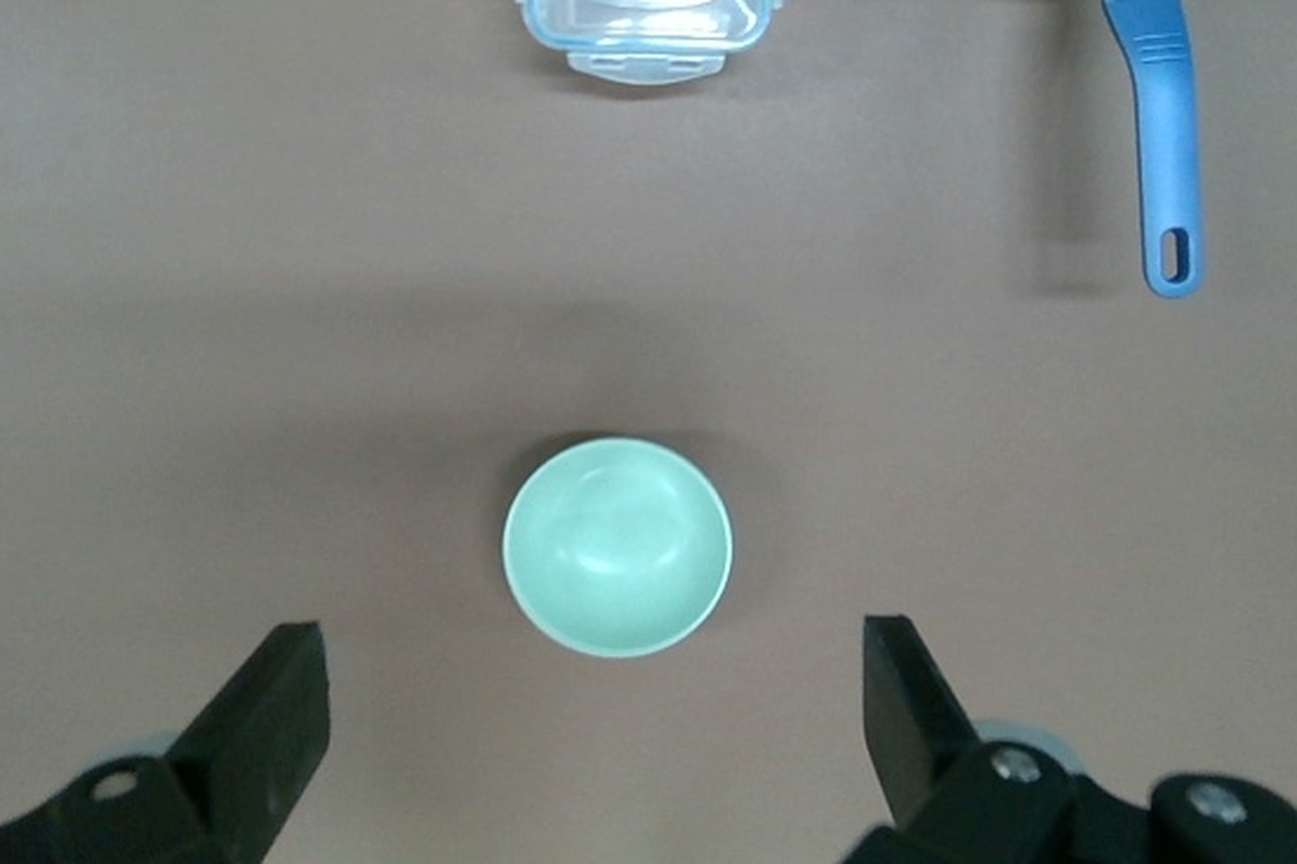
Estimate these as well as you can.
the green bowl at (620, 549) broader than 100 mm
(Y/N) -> Y
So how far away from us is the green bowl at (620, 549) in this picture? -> 58.1 cm
